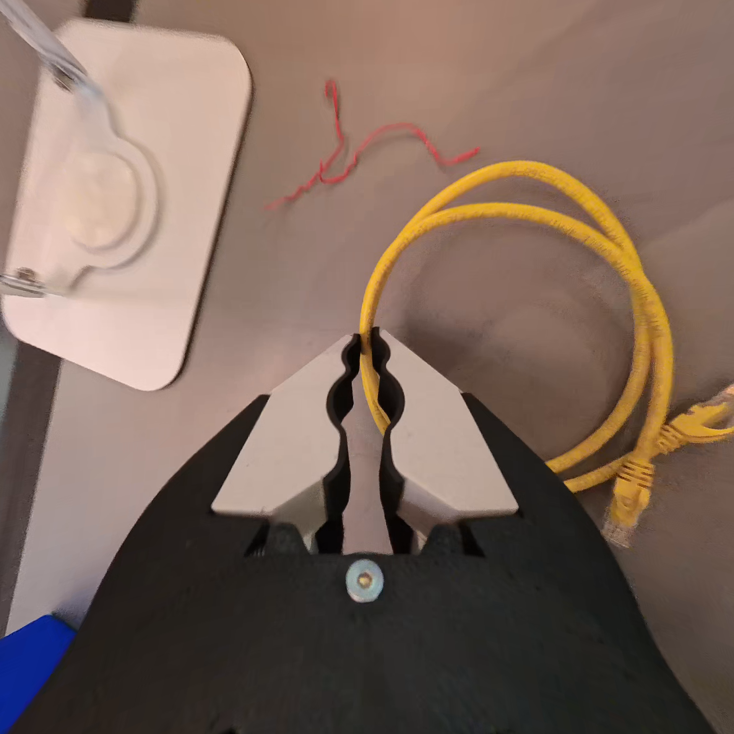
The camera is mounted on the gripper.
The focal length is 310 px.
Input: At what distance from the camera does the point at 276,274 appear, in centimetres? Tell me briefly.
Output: The range from the camera to the point at 276,274 is 19 centimeters.
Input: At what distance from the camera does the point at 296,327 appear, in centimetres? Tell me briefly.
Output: The range from the camera to the point at 296,327 is 19 centimeters.
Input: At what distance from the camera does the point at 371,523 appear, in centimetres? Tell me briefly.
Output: The range from the camera to the point at 371,523 is 18 centimeters.
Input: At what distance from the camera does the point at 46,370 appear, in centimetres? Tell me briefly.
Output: The range from the camera to the point at 46,370 is 23 centimeters.
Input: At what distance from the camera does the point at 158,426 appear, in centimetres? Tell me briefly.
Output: The range from the camera to the point at 158,426 is 21 centimeters.
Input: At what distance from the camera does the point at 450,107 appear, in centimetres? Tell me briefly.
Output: The range from the camera to the point at 450,107 is 16 centimeters.
